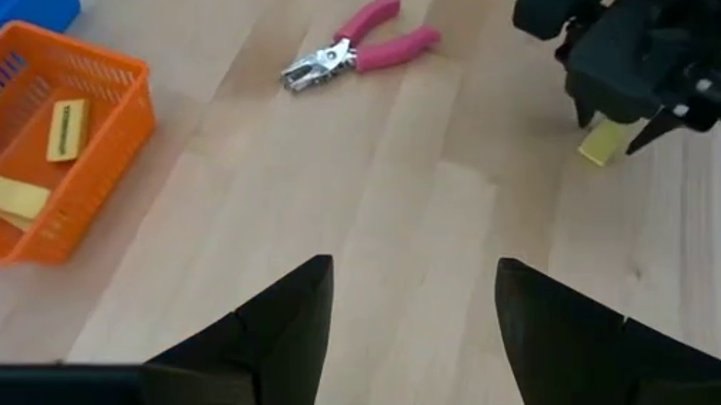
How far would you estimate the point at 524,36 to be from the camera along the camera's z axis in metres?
0.41

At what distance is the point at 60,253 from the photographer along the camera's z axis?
0.31m

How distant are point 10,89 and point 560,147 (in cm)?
41.9

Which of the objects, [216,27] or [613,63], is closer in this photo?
[613,63]

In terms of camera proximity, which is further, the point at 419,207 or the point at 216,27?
the point at 216,27

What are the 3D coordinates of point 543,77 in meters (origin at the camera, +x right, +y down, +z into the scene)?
(0.159, -0.109, 0.396)

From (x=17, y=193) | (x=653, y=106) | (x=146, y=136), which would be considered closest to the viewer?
(x=653, y=106)

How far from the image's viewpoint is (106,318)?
303 millimetres

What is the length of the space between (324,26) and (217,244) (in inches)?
8.55

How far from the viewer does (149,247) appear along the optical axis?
1.059ft

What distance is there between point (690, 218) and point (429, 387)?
238mm

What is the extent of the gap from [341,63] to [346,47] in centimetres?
1.4

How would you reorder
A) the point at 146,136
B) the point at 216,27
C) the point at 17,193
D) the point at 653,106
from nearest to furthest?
1. the point at 653,106
2. the point at 17,193
3. the point at 146,136
4. the point at 216,27

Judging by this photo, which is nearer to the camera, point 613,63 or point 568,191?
point 613,63

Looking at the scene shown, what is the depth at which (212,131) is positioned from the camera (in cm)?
36.3

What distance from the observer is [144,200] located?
337 mm

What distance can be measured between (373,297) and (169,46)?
276 mm

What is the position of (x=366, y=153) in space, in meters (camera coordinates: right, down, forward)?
(0.004, -0.038, 0.359)

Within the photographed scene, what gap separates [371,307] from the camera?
311mm

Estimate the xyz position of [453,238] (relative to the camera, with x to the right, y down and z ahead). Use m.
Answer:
(0.067, 0.026, 0.332)

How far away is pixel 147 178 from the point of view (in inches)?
13.56

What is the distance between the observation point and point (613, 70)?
0.24m

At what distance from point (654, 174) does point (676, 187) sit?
18mm
